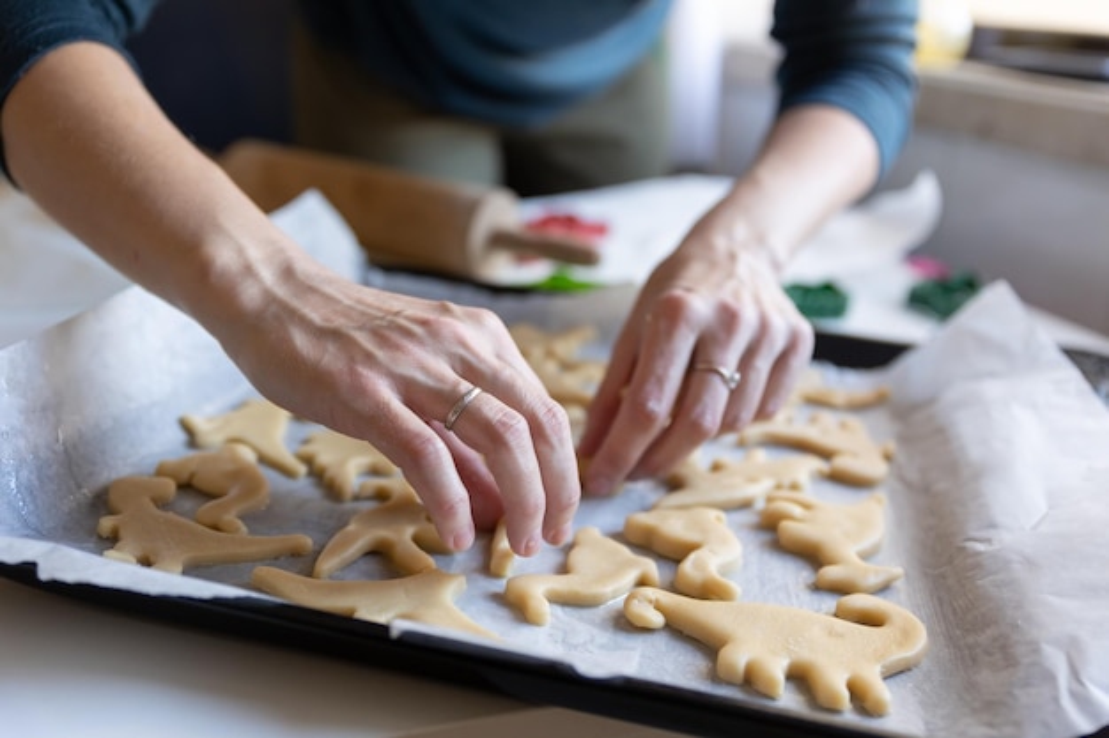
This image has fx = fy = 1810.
The width across the wooden rolling pin works out to 5.7 cm.
Lengthwise, the dinosaur-shaped dough at (794, 641) comes in at around 10.6 cm.
The Euclidean distance from the wooden rolling pin at (403, 211) to the dinosaur-shaped dough at (794, 641) measures 53.3 cm.
In the depth comparison of the dinosaur-shaped dough at (794, 641) and the wooden rolling pin, the closer one is the dinosaur-shaped dough.
